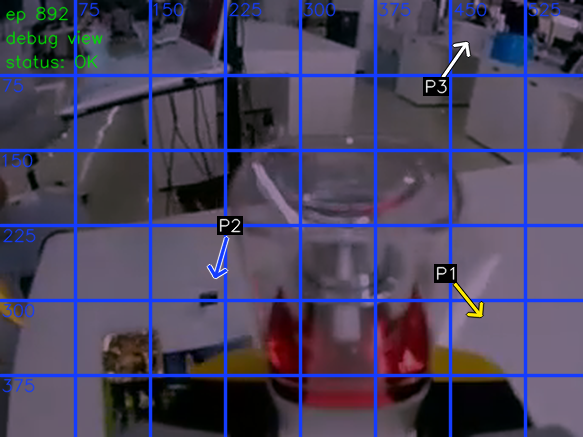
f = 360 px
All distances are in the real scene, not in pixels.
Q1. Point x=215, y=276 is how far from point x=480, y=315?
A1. 12.1 inches.

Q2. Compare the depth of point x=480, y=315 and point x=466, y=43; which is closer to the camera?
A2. Point x=480, y=315.

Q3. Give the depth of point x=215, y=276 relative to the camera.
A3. 16.1 inches.

